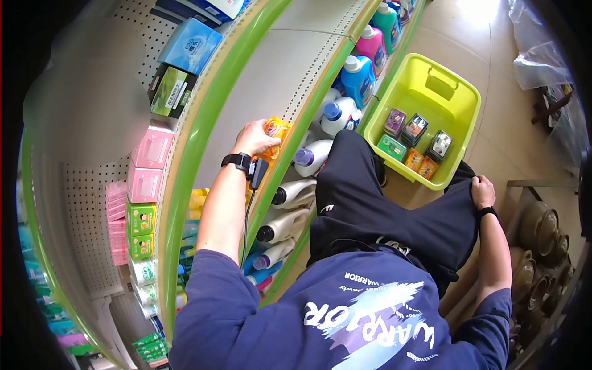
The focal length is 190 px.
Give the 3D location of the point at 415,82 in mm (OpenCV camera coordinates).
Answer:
(533, -542, 697)

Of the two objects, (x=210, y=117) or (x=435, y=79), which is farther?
(x=435, y=79)

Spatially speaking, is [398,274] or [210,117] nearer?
[210,117]

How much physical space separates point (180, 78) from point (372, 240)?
0.468 meters

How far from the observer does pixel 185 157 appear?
0.781 feet

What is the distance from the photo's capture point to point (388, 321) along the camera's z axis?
0.611ft

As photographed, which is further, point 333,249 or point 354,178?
point 354,178

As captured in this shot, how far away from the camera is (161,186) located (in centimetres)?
27.5

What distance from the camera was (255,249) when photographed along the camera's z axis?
0.939 m

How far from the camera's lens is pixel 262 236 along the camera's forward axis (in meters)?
0.642

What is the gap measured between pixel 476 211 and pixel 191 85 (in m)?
0.675

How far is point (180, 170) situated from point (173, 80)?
143mm

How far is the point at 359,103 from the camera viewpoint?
2.286 ft

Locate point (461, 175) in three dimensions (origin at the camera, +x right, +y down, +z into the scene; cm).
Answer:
(60.2, -7.0, 54.8)

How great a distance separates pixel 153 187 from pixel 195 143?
0.135 m

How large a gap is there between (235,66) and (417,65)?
780 millimetres

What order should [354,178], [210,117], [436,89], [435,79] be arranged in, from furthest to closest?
1. [436,89]
2. [435,79]
3. [354,178]
4. [210,117]

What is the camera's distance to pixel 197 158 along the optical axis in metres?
0.247

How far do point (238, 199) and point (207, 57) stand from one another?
26.7 cm

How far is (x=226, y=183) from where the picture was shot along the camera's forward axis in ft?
1.093

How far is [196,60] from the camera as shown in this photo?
0.202m

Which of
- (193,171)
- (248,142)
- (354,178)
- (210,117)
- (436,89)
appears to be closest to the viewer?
(210,117)

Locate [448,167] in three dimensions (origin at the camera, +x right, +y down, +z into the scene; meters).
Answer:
(0.575, -0.105, 0.607)
